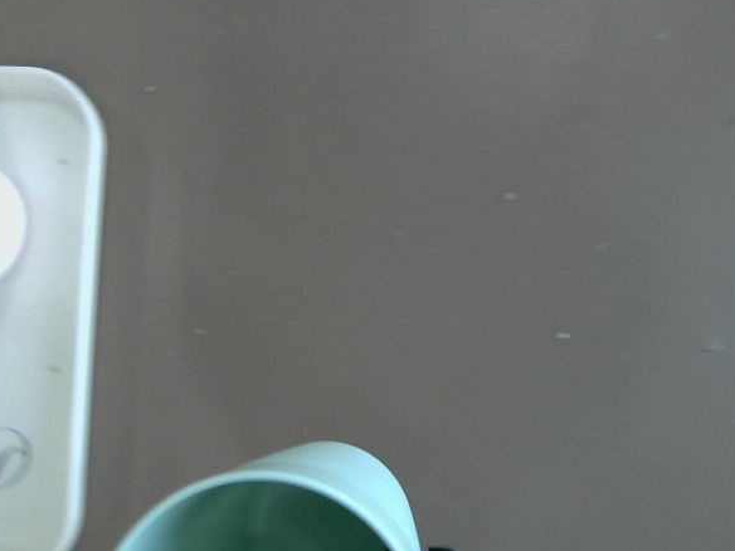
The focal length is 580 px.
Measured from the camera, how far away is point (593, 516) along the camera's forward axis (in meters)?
0.24

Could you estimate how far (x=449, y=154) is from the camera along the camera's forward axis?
24.7cm

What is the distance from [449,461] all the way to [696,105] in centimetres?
18.0

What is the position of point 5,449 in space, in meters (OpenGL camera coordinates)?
(-0.159, -0.077, -0.258)

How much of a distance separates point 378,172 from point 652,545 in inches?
7.40

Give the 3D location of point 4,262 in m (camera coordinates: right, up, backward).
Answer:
(-0.162, 0.006, -0.260)

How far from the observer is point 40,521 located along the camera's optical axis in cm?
25.5

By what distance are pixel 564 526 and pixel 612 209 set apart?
0.13 meters

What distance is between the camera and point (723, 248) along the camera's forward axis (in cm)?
23.5

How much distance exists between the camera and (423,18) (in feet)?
0.82

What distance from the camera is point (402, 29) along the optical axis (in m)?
0.25

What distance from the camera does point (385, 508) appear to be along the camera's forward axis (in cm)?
20.7

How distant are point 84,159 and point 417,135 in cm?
14.8

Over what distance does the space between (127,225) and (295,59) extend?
10.4cm

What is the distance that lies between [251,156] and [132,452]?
13.8 centimetres

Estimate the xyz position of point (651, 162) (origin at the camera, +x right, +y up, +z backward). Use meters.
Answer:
(0.117, 0.047, -0.239)

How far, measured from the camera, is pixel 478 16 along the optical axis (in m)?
0.25

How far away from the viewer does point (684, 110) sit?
239 millimetres
